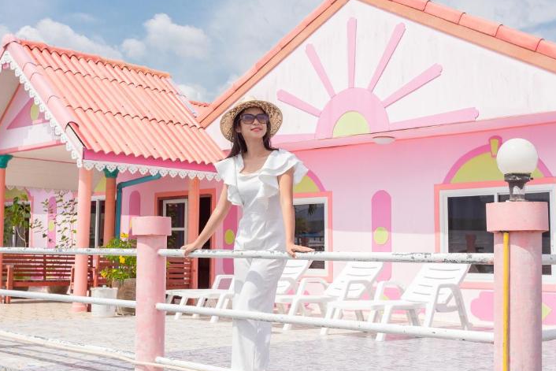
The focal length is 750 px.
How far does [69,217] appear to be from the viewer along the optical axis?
18.0m

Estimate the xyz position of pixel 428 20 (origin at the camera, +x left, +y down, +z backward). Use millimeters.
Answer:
(-2080, -2280, -10370)

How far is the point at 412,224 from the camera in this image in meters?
11.4

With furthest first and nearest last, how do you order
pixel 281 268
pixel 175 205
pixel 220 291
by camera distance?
1. pixel 175 205
2. pixel 220 291
3. pixel 281 268

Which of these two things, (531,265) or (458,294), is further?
(458,294)

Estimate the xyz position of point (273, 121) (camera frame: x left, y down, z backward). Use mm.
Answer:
(28, -415, -4917)

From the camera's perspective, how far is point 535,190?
33.4 ft

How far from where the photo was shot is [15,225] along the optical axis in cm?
1983

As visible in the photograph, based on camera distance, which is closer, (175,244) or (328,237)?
(328,237)

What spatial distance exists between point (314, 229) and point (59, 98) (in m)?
4.60

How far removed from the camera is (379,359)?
677 centimetres

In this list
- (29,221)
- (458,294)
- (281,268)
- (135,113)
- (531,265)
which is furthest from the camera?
(29,221)

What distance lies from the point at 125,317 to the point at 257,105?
6.97m

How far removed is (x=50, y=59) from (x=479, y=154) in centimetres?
726

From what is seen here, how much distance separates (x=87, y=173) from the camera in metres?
11.4

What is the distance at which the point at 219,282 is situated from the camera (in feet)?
43.6

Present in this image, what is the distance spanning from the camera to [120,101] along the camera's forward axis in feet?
42.1

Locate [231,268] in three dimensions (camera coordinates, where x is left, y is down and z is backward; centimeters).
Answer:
(84, 151, -1373)

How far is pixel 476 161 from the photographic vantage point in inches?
423

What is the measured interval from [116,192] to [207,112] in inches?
140

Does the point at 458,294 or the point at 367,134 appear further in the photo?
the point at 367,134

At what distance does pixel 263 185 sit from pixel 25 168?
1127 centimetres

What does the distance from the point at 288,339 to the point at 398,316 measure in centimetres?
337
